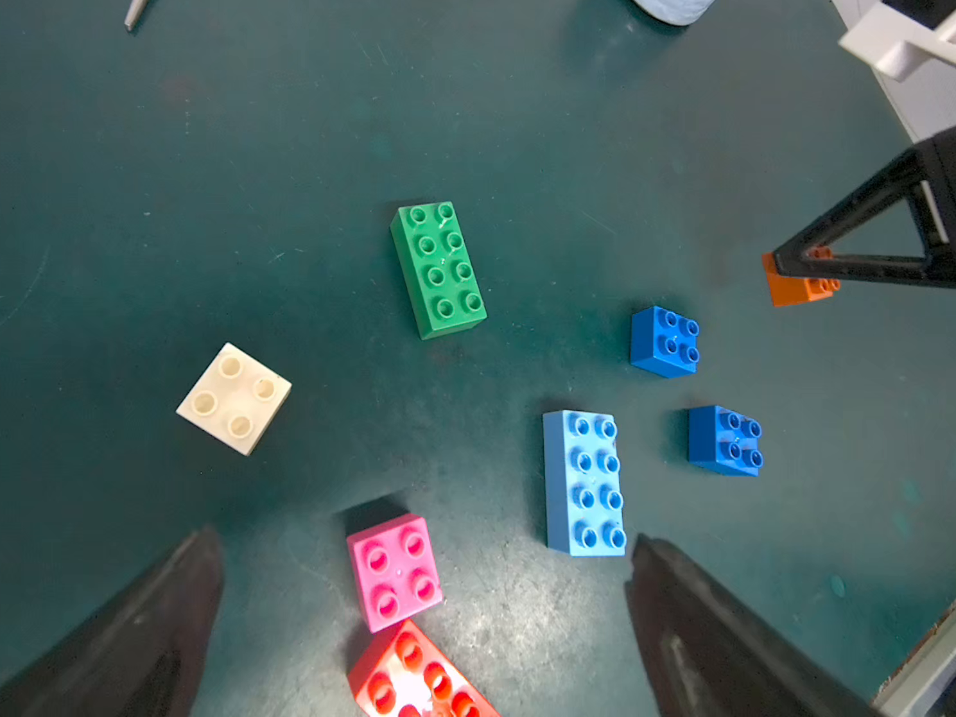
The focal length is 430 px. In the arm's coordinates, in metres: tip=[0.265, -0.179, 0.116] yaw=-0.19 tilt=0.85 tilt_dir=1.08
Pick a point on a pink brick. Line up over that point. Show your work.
Pink brick: at (394, 572)
Where the gripper would land: (349, 522)
Gap right in the image: about 0.015 m
Gap up in the image: about -0.016 m
Image right, in the arm's axes = (cos(yaw), sin(yaw)) = (cos(-0.19), sin(-0.19)) = (0.982, -0.189)
Image up, in the arm's axes = (-sin(yaw), cos(yaw)) = (0.189, 0.982)
Move = gap right * image right + gap up * image up = 0.015 * (0.982, -0.189) + (-0.016) * (0.189, 0.982) = (0.012, -0.019) m
New position = tip + move = (0.265, -0.179) + (0.012, -0.019) = (0.277, -0.198) m
Length of the move = sqrt(0.012^2 + (-0.019)^2) = 0.022 m
Already lined up (within 0.02 m)? 0.022 >= 0.02, so no
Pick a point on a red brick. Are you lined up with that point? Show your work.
Red brick: at (417, 680)
Where the gripper would land: (349, 522)
Gap right in the image: about 0.025 m
Gap up in the image: about -0.051 m
Image right, in the arm's axes = (cos(yaw), sin(yaw)) = (cos(-0.19), sin(-0.19)) = (0.982, -0.189)
Image up, in the arm's axes = (-sin(yaw), cos(yaw)) = (0.189, 0.982)
Move = gap right * image right + gap up * image up = 0.025 * (0.982, -0.189) + (-0.051) * (0.189, 0.982) = (0.015, -0.055) m
New position = tip + move = (0.265, -0.179) + (0.015, -0.055) = (0.280, -0.234) m
Length of the move = sqrt(0.015^2 + (-0.055)^2) = 0.057 m
Lined up (within 0.02 m)? 0.057 >= 0.02, so no
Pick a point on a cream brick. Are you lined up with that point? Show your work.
Cream brick: at (234, 398)
Where the gripper would land: (349, 522)
Gap right in the image: about -0.052 m
Gap up in the image: about 0.046 m
Image right, in the arm's axes = (cos(yaw), sin(yaw)) = (cos(-0.19), sin(-0.19)) = (0.982, -0.189)
Image up, in the arm's axes = (-sin(yaw), cos(yaw)) = (0.189, 0.982)
Move = gap right * image right + gap up * image up = -0.052 * (0.982, -0.189) + 0.046 * (0.189, 0.982) = (-0.042, 0.055) m
New position = tip + move = (0.265, -0.179) + (-0.042, 0.055) = (0.223, -0.124) m
Length of the move = sqrt((-0.042)^2 + 0.055^2) = 0.069 m
Lined up (within 0.02 m)? 0.069 >= 0.02, so no
